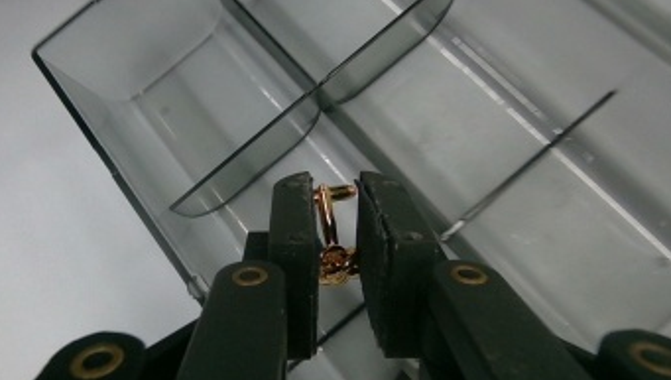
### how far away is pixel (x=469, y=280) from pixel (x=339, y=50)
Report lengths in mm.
115

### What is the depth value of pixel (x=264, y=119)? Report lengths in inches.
6.2

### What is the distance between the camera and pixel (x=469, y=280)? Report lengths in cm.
6.8

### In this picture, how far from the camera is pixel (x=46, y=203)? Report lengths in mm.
163

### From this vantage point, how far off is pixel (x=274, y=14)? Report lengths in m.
0.168

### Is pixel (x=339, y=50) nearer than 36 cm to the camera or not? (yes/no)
yes

